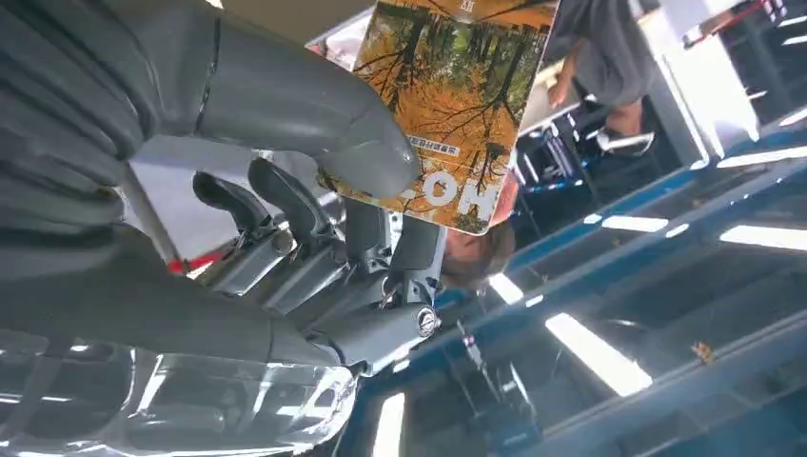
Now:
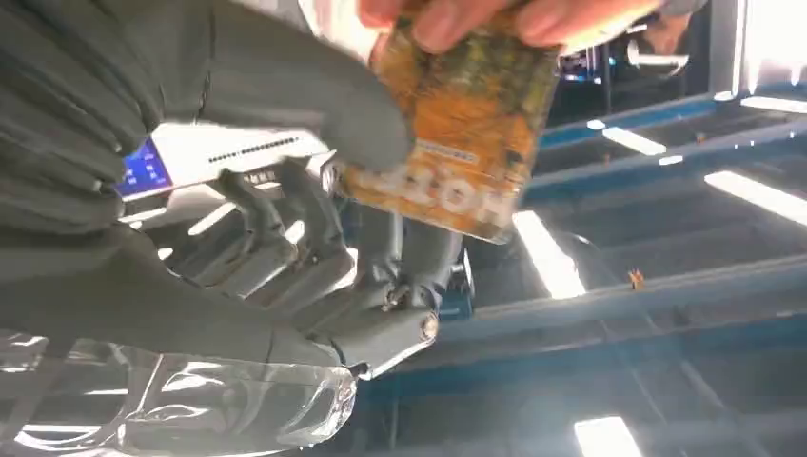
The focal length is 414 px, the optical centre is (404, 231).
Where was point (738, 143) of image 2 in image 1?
[733, 200]
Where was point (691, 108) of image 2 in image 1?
[675, 180]
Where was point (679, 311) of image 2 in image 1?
[765, 377]
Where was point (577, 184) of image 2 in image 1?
[597, 276]
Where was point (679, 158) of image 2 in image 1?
[686, 226]
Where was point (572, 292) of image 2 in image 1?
[638, 385]
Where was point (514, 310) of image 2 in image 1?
[584, 422]
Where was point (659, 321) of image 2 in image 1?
[750, 394]
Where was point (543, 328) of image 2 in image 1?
[624, 436]
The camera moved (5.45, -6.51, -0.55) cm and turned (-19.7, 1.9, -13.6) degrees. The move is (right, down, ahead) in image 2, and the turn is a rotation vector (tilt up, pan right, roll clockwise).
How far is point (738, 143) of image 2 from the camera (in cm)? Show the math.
Match in image 1: (733, 200)
Lens distortion: small
With the camera's turn undone = (733, 200) rotated by (19.7, -1.9, 13.6) degrees = (743, 134)
Shift in y = 134 − 143 = -9 px, too small to triangulate
Estimated depth ≈ 366.0 cm
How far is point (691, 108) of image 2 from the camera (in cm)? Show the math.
Match in image 1: (675, 180)
Lens distortion: small
With the camera's turn undone = (675, 180) rotated by (19.7, -1.9, 13.6) degrees = (698, 99)
Shift in y = 99 − 108 = -9 px, too small to triangulate
Estimated depth ≈ 464.2 cm
